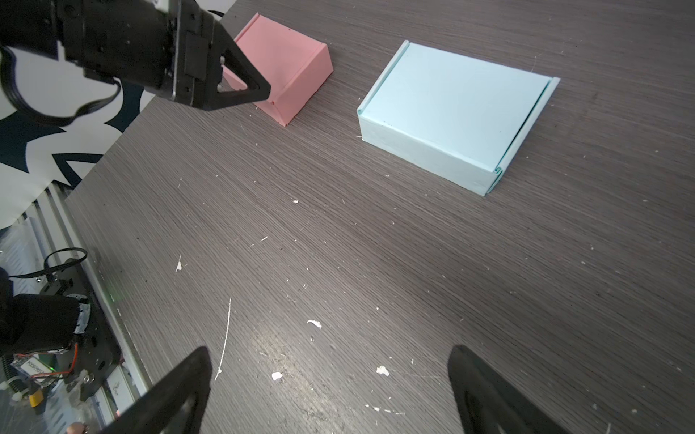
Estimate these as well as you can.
**What distance is there between the pink paper box at (290, 58) and the finished light blue box at (450, 110)? No need to be exact.**
They're about 9in apart.

**What's the finished light blue box at (450, 110)'s width? No need to be exact.**
My estimate is 6in.

**Where along the depth axis is the finished light blue box at (450, 110), counting from the camera? No need to be exact.**
That's 9in.

